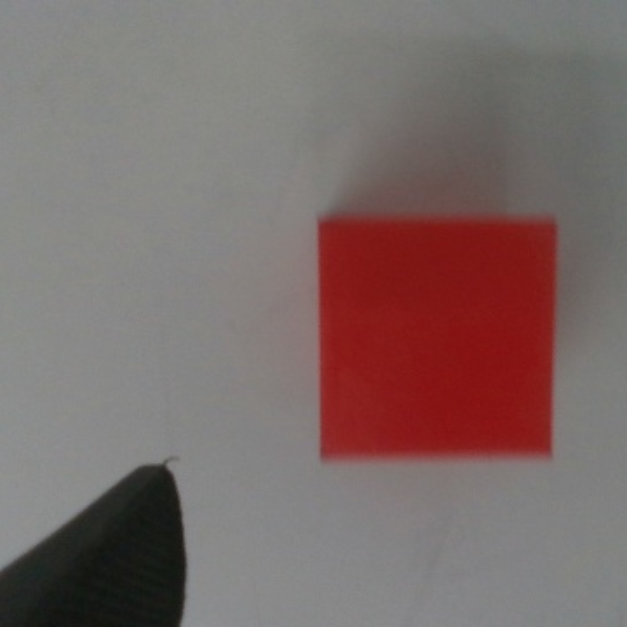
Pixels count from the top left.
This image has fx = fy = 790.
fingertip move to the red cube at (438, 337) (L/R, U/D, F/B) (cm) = right by 0.4, up by 0.6 and forward by 4.9
